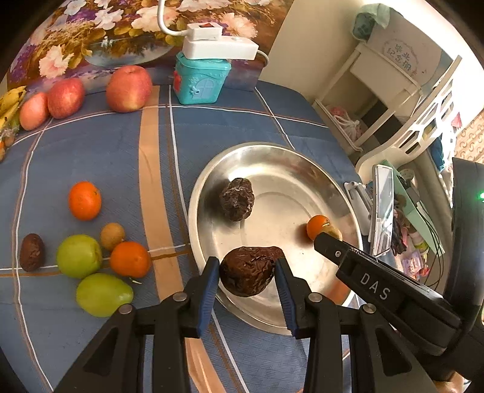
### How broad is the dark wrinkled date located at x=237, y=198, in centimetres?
3.6 cm

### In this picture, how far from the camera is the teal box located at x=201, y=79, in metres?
0.226 m

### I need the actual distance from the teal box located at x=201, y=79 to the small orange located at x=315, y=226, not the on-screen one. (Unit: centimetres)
26.8 cm

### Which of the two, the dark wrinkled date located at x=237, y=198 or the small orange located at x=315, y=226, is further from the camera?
The small orange

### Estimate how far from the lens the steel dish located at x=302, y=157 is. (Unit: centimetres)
25.1 cm

